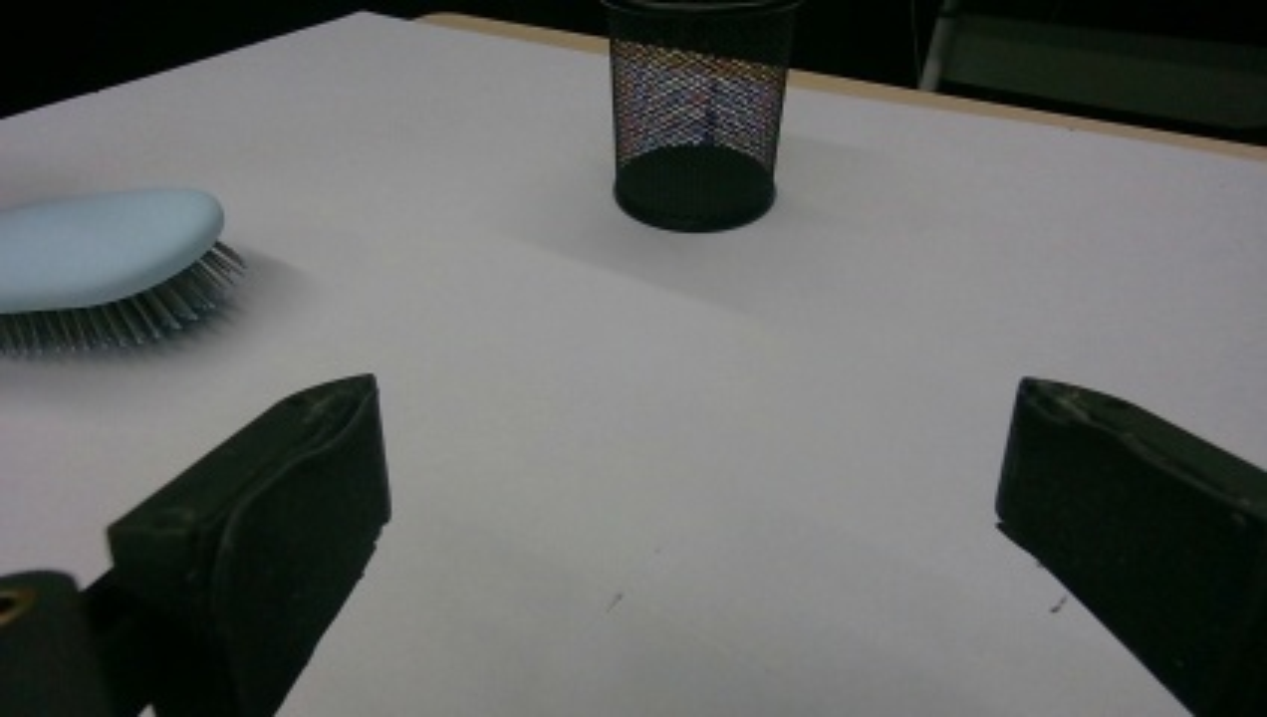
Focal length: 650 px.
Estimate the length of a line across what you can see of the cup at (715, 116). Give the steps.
True size ≈ 7.6 cm
Opposite edges: (614, 116), (781, 116)
Apparent size = 781 - 614 = 167 px
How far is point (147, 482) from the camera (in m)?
0.205
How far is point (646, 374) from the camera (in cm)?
23.7
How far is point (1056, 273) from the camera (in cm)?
27.9
